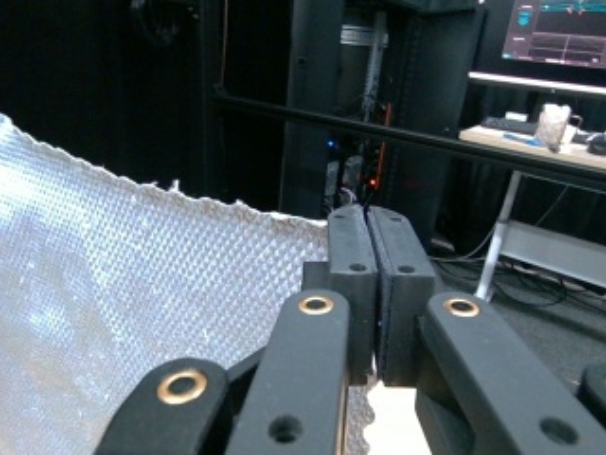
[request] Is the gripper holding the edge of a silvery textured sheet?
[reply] Yes, it is.
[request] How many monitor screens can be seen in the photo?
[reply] One
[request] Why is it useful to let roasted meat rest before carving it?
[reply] Resting helps the meat keep more of its juices when it is cut.
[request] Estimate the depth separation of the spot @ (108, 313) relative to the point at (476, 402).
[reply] 12.8 centimetres.
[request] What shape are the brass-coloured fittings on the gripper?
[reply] They are round rings.
